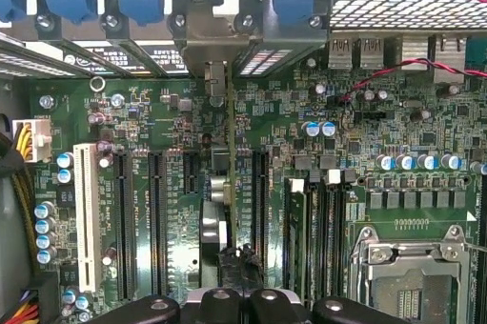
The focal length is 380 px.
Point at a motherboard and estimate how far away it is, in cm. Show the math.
Pixel: (352, 188)
Endpoints: (36, 176), (484, 193)
Size in pixels = √((484 - 36)² + (193 - 176)²) = 448 px
Physical size ≈ 27.5 cm
Depth = focal length · physical size / size in pixels = 380 · 27.5 / 448 = 23.3 cm
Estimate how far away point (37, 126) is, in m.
0.203
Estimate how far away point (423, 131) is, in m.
0.228
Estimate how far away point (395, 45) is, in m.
0.199
